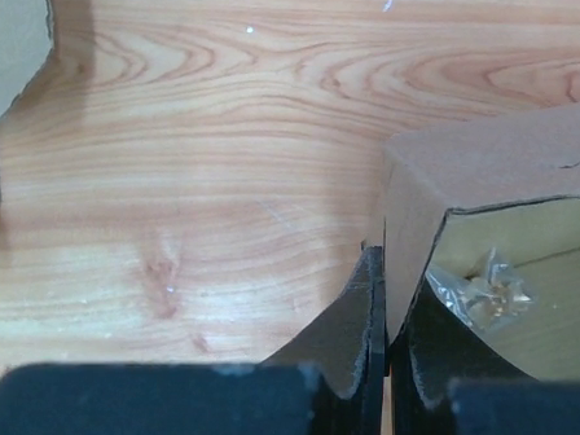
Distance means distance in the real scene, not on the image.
Next, the distance between the spot at pixel (224, 124) and the spot at pixel (223, 128).
0.2 cm.
Next, the distance between the spot at pixel (202, 205) and the spot at pixel (466, 298).
Options: 12.1 cm | 25.3 cm
12.1 cm
Next, the distance between the spot at pixel (34, 253) and the spot at pixel (466, 269).
Options: 28.0 cm | 43.3 cm | 11.8 cm | 18.2 cm
18.2 cm
Give the depth of the spot at pixel (34, 253) relative to the camera.
Options: 25.6 cm | 8.0 cm | 14.3 cm
25.6 cm
